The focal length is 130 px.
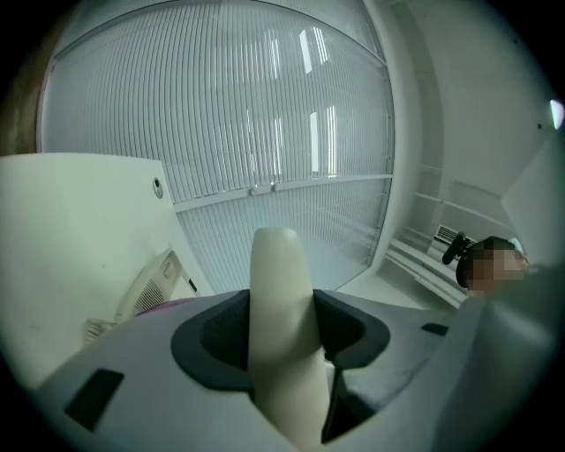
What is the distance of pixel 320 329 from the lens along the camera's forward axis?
79 mm

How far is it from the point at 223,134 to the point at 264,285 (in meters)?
0.56

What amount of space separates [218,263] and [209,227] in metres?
0.20

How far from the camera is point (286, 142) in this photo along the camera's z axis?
549mm

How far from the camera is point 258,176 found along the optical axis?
0.55 meters

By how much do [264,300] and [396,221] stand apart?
192.3 centimetres

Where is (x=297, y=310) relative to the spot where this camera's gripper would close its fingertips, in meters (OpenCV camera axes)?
(0.001, 0.004, -0.030)

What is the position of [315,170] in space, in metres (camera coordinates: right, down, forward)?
(0.167, -0.288, 0.666)

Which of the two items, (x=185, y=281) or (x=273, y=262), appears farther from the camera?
(x=185, y=281)

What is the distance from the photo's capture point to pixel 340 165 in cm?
73.0

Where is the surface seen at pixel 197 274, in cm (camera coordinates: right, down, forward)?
(-39.2, 22.2, 52.4)

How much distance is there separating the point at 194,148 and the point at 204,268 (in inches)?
21.29

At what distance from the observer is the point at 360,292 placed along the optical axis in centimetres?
147.4

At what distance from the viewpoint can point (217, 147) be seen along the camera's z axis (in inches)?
17.34

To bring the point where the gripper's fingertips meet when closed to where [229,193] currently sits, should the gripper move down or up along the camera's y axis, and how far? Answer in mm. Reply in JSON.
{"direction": "up", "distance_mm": 180}

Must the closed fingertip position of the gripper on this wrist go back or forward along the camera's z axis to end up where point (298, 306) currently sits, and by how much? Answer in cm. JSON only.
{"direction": "back", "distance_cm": 2.8}

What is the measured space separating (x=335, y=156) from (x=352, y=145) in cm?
18.1

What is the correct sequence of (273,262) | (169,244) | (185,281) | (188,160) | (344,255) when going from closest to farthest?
(273,262), (185,281), (169,244), (188,160), (344,255)

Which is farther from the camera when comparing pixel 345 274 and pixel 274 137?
pixel 345 274

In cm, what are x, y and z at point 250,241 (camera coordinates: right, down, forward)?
(-16.8, 8.2, 65.4)

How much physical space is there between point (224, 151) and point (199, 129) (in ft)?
0.42

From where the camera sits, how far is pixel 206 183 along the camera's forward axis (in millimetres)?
470

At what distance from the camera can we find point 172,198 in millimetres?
423

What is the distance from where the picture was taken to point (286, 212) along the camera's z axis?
687 mm

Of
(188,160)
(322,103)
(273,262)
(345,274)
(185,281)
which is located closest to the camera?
(273,262)

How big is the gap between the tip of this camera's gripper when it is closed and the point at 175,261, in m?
0.25

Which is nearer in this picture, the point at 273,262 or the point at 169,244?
the point at 273,262
